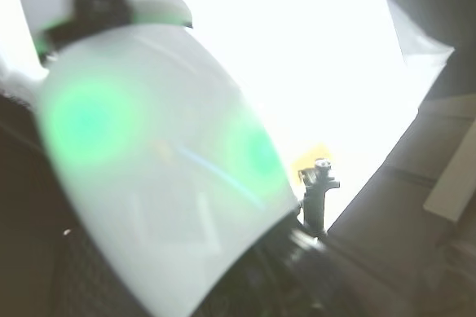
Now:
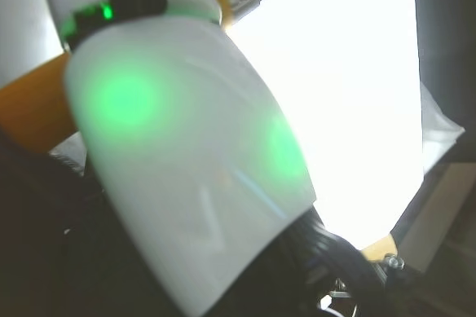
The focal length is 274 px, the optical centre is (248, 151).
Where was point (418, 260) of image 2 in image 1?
[449, 207]
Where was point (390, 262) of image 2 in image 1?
[321, 164]
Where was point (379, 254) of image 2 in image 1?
[313, 162]
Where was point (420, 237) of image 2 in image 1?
[452, 187]
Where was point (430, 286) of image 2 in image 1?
[465, 235]
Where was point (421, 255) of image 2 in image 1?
[454, 205]
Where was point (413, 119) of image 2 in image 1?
[387, 43]
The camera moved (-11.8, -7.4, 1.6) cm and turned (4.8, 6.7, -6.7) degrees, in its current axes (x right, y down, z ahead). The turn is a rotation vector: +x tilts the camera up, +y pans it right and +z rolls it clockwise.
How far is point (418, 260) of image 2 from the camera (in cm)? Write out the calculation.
Match in image 1: (449, 207)
Lens distortion: too large to triangulate
Depth by eye ≈ 192.9 cm
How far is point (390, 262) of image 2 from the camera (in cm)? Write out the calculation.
Match in image 1: (321, 164)
Lens distortion: too large to triangulate
Depth by eye ≈ 29.7 cm
